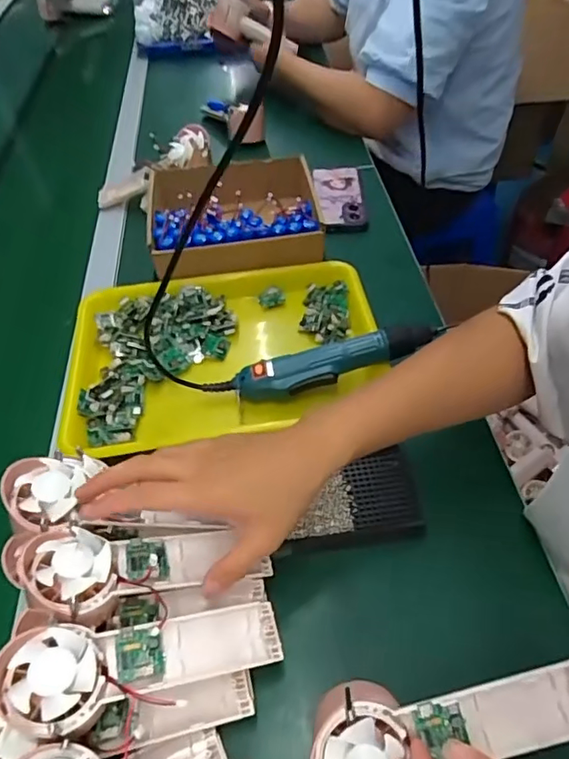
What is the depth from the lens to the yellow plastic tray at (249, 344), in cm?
59.4
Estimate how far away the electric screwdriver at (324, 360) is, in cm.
54.0
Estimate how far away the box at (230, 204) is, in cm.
70.2
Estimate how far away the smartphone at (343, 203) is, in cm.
77.7
